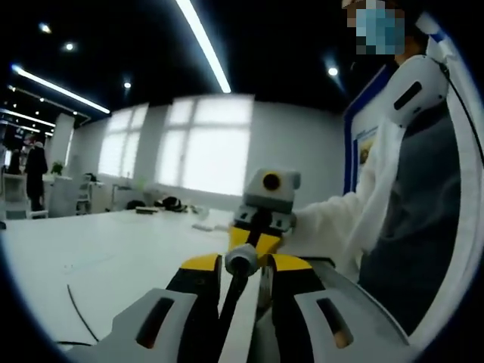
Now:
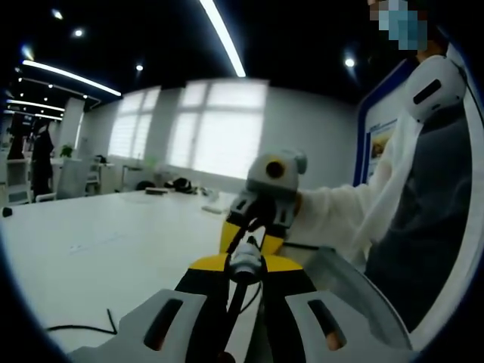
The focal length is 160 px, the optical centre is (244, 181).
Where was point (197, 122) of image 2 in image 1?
[185, 139]
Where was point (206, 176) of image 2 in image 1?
[195, 194]
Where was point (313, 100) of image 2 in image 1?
[299, 112]
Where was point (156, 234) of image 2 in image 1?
[148, 254]
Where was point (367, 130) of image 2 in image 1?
[354, 137]
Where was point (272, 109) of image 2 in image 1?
[259, 124]
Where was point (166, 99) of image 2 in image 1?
[154, 116]
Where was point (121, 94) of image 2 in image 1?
[109, 112]
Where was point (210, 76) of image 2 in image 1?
[197, 92]
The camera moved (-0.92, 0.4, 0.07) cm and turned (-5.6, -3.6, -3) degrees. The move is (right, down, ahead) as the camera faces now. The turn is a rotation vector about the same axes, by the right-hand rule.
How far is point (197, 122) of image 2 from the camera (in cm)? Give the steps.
Match in image 1: (185, 139)
Lens distortion: too large to triangulate
Estimated depth: about 255.7 cm
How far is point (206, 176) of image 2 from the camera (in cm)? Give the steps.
Match in image 1: (195, 194)
Lens distortion: small
Without the rotation = (195, 194) rotated by (5.6, 3.6, 3) degrees = (206, 176)
Parallax in x = 206 - 206 = 0 px, too small to triangulate
Estimated depth: about 256.9 cm
